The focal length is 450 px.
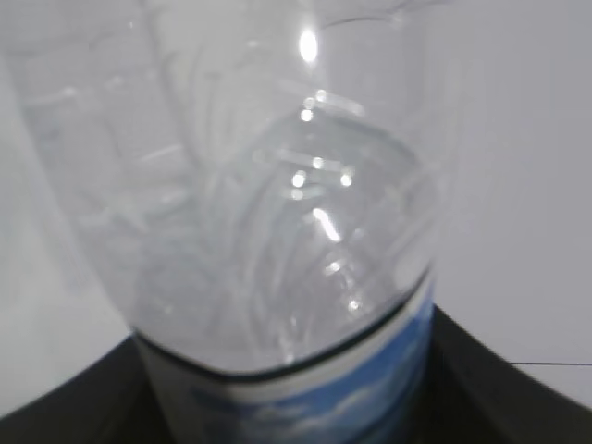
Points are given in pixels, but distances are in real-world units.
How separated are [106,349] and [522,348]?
315 mm

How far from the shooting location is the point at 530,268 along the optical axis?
0.993ft

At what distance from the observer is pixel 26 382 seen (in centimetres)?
28.8

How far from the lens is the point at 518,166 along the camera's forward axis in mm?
291

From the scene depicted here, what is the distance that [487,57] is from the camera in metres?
0.28

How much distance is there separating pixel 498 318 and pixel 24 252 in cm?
32.0

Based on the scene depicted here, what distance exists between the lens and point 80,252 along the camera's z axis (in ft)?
1.15

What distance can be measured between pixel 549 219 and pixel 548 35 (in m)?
0.11

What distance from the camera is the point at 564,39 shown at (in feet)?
0.88

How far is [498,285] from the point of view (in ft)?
1.02

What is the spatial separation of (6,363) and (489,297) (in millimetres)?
312

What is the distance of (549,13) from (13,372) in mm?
385

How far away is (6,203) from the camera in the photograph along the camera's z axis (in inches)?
11.35

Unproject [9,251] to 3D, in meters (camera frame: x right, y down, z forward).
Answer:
(-0.180, 0.029, 0.286)

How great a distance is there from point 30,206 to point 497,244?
1.029ft

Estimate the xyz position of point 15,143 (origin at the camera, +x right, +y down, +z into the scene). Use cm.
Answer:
(-18.5, -4.0, 29.9)

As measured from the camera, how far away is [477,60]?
0.934 feet

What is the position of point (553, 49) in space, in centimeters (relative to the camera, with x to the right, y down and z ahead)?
(15.1, -9.2, 27.0)
